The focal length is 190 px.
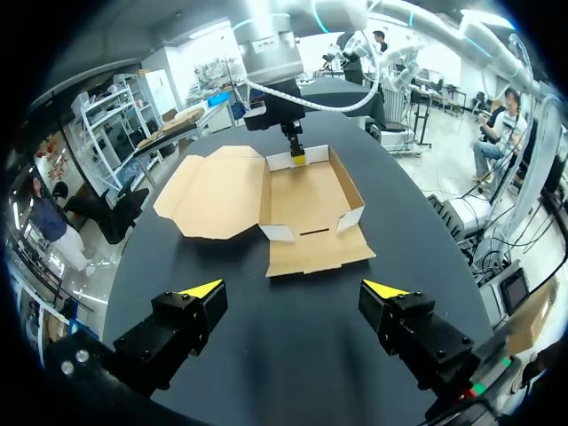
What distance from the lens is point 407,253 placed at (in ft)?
0.768

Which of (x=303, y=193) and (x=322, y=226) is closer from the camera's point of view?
(x=322, y=226)

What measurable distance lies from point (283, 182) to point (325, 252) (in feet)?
0.628

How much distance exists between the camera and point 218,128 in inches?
118.58

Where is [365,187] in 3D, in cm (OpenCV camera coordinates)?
(14.2, -6.2, 34.0)

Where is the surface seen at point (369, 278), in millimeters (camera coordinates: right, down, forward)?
(103, 78, 224)

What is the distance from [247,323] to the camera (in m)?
0.208

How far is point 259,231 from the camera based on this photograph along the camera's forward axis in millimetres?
309

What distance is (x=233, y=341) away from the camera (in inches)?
7.56

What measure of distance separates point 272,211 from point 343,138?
1.074 feet

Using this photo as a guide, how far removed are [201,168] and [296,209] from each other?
0.203m

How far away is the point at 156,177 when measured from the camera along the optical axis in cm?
234.9

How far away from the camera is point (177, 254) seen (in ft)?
0.990

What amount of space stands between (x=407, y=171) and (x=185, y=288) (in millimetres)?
1871

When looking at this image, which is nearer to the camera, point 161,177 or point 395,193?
point 395,193

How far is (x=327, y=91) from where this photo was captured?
3.390 feet

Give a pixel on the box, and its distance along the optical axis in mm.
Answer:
(306, 200), 339 mm

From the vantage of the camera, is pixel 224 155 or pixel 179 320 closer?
pixel 179 320
